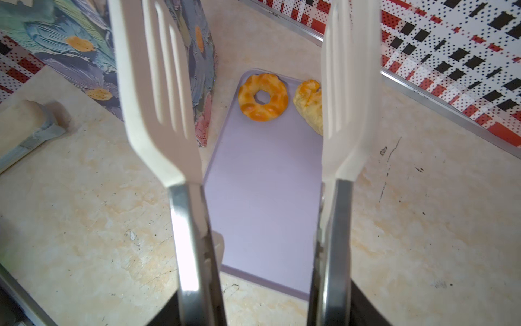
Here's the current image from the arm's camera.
Before approaching the yellow pastry at (306, 100), the arm must first move 87 millimetres to the right and 24 millimetres up.
In the pointing direction, the distance still to close between the jaws and the yellow pastry at (306, 100) is 302 millimetres.
The lilac tray at (263, 178) lies ahead of the gripper tips, along the gripper axis, by 238 millimetres.
The lateral shift required before the jaws line up with the lilac tray at (263, 178) is 2 millimetres to the right.
